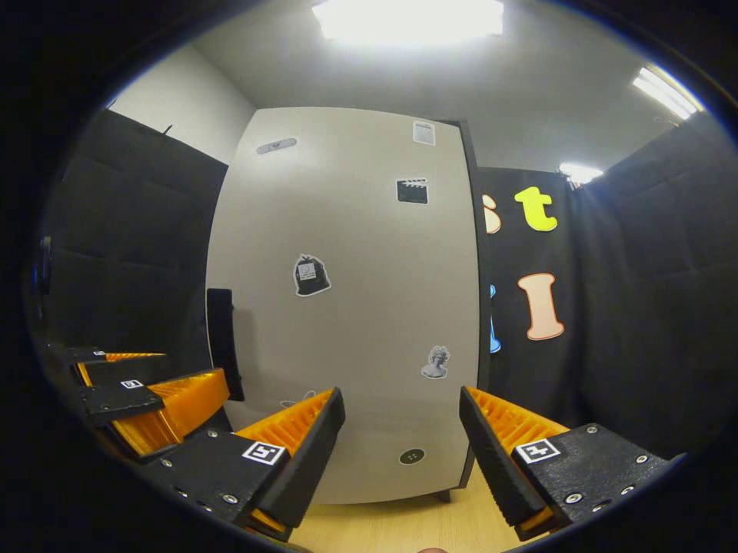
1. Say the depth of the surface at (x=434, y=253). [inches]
The surface at (x=434, y=253) sits about 11.8 in away.
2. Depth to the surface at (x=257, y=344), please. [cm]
24.3 cm, roughly.
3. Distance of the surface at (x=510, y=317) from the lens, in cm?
Maybe 81.9 cm.
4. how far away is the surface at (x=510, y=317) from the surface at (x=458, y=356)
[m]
It's about 0.687 m.
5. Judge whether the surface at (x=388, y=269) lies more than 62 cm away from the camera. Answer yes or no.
no
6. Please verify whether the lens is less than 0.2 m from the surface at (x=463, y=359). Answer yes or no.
no
